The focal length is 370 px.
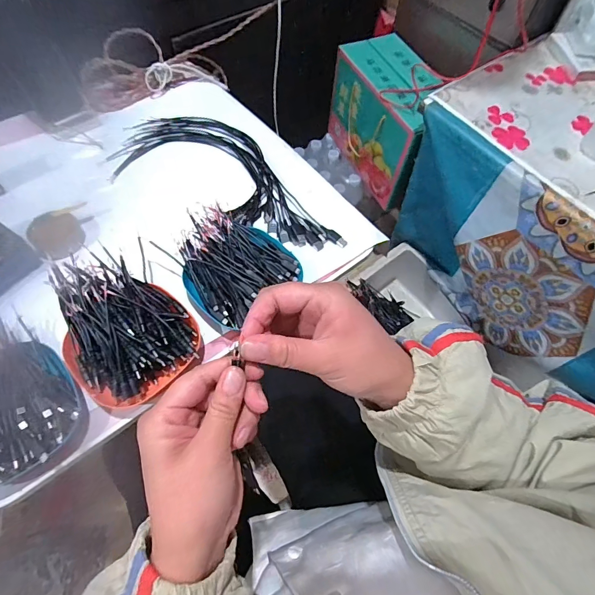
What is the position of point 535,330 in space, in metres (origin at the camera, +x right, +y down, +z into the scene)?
(0.483, 0.068, 0.751)

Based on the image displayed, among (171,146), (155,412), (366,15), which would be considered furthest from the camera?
(366,15)

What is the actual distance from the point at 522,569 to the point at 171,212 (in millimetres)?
512

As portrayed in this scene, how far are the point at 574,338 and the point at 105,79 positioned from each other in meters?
0.978

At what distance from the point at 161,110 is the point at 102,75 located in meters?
0.118

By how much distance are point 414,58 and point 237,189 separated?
599 mm

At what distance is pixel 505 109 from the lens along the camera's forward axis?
2.255ft

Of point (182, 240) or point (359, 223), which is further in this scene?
point (359, 223)

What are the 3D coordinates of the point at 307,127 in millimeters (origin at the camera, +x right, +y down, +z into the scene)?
(29, -491, 1071)

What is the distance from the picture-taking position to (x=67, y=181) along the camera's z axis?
567mm

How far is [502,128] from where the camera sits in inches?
25.84

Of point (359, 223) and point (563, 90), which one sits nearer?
point (359, 223)

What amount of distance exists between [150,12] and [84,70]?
166 mm

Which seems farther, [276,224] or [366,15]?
[366,15]

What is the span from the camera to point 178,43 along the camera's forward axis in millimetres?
720

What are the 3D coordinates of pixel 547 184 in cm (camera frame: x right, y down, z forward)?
(41.2, -18.6, 61.1)

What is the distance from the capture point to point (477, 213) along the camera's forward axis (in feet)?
2.354

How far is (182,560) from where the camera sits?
8.39 inches

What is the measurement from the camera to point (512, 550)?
0.212 meters

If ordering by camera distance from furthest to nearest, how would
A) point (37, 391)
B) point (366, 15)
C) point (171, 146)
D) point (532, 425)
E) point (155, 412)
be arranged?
point (366, 15), point (171, 146), point (37, 391), point (532, 425), point (155, 412)

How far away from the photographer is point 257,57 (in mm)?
749

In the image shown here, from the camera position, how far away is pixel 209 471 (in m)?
0.225

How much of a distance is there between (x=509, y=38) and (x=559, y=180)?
0.377m
